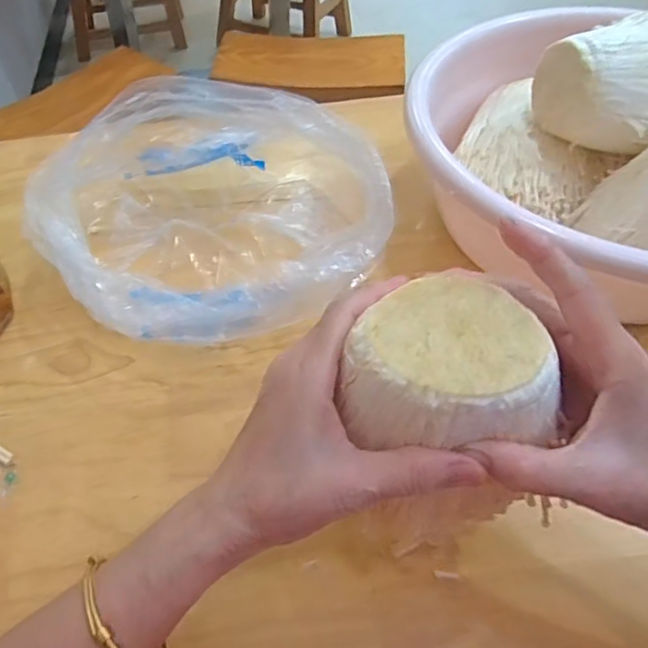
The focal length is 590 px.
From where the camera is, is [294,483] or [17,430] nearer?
[294,483]

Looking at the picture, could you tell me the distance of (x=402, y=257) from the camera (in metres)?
0.58

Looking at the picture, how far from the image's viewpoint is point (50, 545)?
38.8 centimetres

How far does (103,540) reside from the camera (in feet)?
1.29

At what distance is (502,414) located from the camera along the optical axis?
275mm

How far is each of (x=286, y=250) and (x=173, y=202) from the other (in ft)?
0.46

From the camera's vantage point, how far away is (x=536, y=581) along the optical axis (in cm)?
41.2

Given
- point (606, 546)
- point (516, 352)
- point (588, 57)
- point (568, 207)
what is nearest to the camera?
point (516, 352)

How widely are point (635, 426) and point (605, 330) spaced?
4.3 cm

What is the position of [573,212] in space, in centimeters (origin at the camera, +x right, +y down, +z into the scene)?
(20.4, -9.8, 53.0)

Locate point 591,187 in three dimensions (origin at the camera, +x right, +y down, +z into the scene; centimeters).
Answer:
(21.9, -11.9, 53.0)

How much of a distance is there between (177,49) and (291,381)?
87.06 inches

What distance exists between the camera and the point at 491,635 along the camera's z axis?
1.310 ft

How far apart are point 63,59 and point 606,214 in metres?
2.22

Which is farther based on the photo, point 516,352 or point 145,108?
point 145,108

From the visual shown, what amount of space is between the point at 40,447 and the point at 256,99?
331 mm

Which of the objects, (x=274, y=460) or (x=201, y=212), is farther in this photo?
(x=201, y=212)

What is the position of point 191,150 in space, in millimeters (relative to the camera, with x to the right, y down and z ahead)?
(-129, -167, 536)

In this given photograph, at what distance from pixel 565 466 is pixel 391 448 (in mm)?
73

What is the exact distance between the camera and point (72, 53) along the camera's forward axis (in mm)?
2086

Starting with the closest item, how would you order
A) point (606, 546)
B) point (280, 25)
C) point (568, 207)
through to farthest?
point (606, 546)
point (568, 207)
point (280, 25)

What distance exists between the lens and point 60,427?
437 mm

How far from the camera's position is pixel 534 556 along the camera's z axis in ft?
1.37
